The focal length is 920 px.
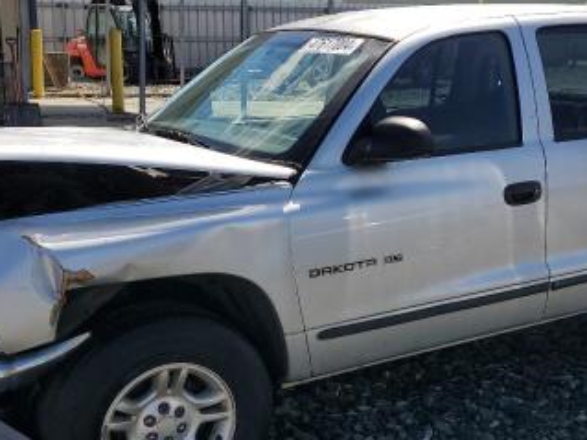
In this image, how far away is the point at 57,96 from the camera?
19766mm

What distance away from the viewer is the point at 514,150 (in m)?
4.04

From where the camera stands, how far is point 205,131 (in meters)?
4.24

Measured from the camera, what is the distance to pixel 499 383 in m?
4.56

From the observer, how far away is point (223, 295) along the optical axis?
3498 millimetres

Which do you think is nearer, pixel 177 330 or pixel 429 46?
pixel 177 330

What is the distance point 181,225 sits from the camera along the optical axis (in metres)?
3.30

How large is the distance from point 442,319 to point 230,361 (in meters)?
1.03

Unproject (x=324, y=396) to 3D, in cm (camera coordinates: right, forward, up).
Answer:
(15, 445, -86)

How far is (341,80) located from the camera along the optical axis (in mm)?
3894

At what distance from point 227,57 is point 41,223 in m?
2.03

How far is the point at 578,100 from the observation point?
4326 millimetres

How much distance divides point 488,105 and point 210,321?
165 centimetres

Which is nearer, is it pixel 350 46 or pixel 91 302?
pixel 91 302

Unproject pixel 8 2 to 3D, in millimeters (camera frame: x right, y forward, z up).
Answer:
(-6101, 20710, 4656)

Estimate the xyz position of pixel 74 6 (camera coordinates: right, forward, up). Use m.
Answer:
(-7.18, 31.57, 7.02)

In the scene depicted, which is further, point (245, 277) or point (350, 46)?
point (350, 46)

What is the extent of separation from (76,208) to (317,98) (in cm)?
111

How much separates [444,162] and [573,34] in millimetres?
1133

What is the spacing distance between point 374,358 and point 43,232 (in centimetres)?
147

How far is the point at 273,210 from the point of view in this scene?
3462 mm
